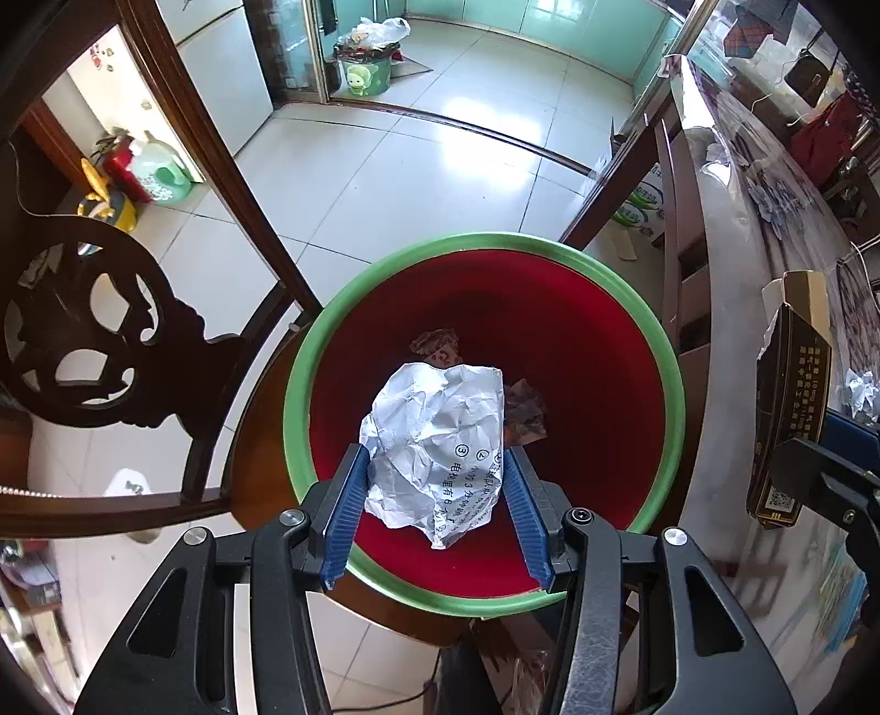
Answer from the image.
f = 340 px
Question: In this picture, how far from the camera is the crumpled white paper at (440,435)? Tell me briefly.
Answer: The crumpled white paper at (440,435) lies at roughly 10.2 cm from the camera.

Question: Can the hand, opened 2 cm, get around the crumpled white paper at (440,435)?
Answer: no

